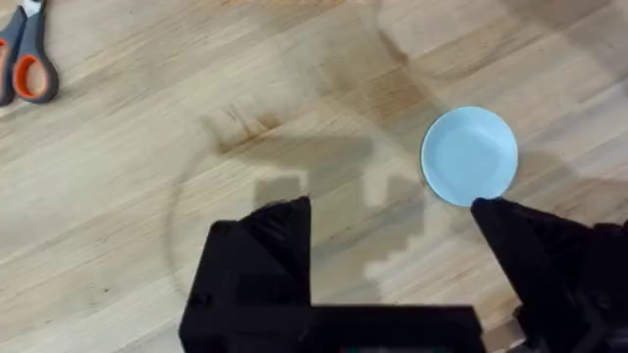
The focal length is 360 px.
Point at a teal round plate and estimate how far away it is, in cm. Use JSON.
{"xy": [469, 151], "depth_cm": 41.2}
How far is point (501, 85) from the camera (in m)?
0.418
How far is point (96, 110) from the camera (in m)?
0.383
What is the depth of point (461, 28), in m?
0.413
